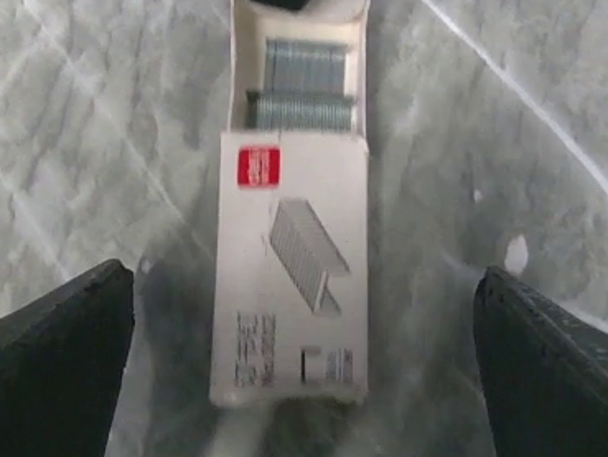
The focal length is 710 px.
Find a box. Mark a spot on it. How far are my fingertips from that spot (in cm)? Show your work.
Where the fingertips would meet: pixel (301, 278), depth ≈ 14.9 cm
Box: pixel (290, 218), depth ≈ 14.4 cm
Forward = object depth − fingertip depth = 14.4 − 14.9 = -0.5 cm
Right of the fingertips ≈ -0.2 cm
Down from the fingertips ≈ -1.3 cm
Straight-line distance = √(forward² + right² + down²) = √((-0.5)² + (-0.2)² + (-1.3)²) = 1.4 cm
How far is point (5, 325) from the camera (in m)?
0.10
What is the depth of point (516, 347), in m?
0.12
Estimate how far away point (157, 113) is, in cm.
16.6
